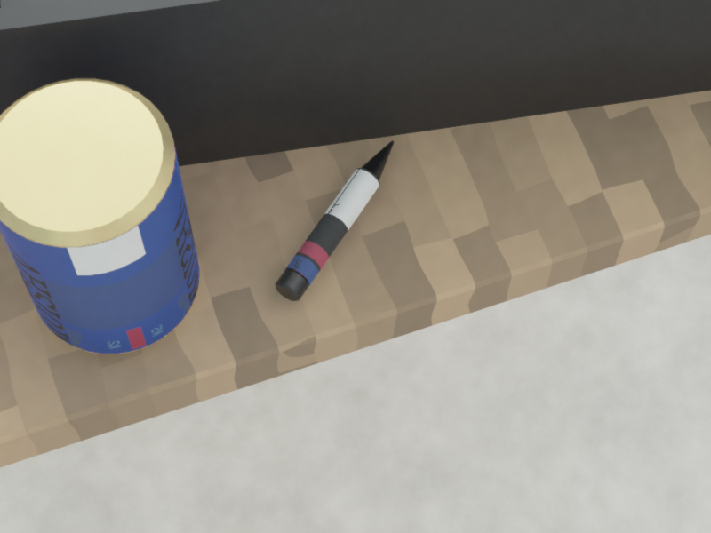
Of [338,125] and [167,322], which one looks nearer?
[167,322]

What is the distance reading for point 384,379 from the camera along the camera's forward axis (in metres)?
1.634

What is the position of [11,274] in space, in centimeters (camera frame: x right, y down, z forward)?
(-15.4, 0.3, 64.7)

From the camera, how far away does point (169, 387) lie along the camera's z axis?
62.5 cm

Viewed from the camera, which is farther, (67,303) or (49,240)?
(67,303)

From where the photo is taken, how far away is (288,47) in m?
0.602

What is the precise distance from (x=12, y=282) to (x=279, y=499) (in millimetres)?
961

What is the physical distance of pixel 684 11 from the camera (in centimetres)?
62.8

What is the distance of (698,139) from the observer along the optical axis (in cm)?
67.9

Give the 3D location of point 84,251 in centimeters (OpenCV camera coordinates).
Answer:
(-10.1, -0.5, 53.8)

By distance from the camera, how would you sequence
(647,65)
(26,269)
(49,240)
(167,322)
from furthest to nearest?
(647,65), (167,322), (26,269), (49,240)

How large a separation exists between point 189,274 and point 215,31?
104mm

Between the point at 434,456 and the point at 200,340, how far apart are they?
38.97 inches

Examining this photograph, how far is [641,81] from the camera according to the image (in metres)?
0.673

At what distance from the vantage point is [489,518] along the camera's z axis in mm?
1563

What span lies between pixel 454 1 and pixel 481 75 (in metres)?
0.060

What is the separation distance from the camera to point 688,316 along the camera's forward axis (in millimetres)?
1670
